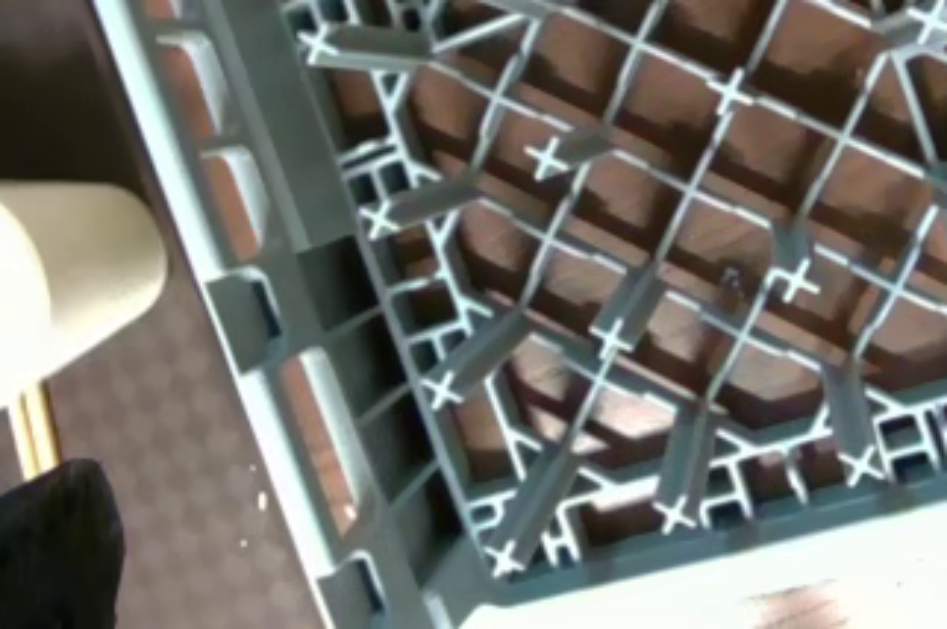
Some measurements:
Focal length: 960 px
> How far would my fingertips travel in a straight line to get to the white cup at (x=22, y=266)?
280 millimetres
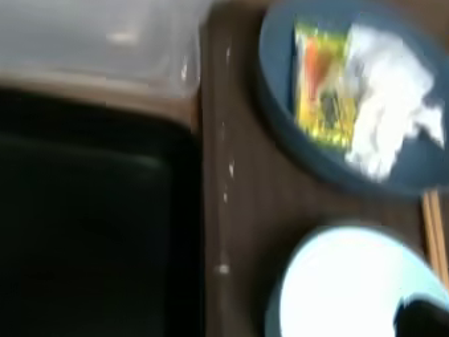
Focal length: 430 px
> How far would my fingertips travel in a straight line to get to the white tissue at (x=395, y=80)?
339 millimetres
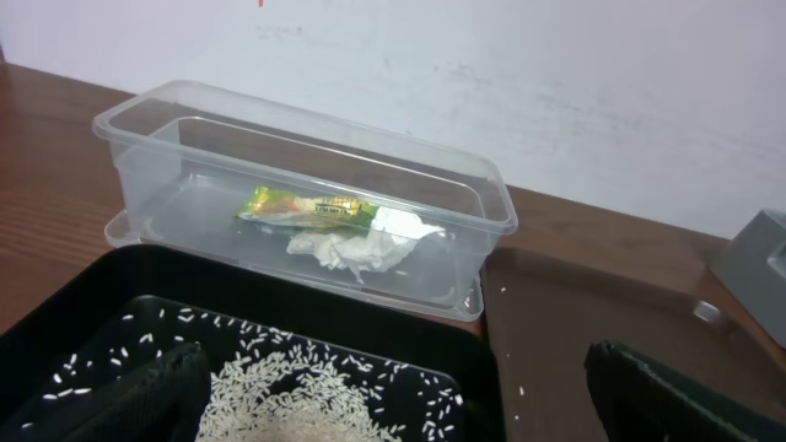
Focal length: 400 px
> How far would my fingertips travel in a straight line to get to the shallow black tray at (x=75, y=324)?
245 millimetres
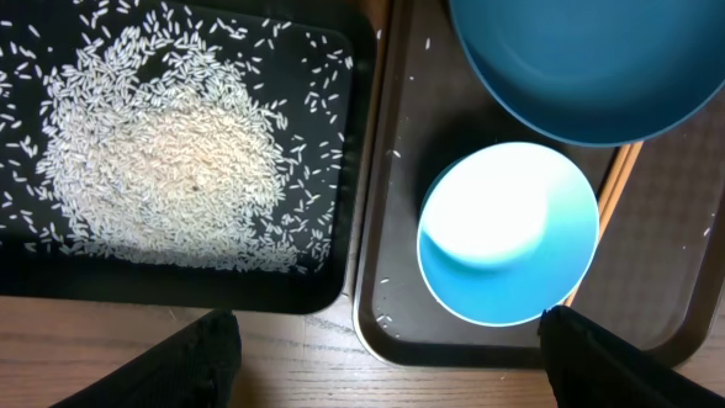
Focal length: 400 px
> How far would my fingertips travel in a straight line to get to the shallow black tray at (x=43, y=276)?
258 millimetres
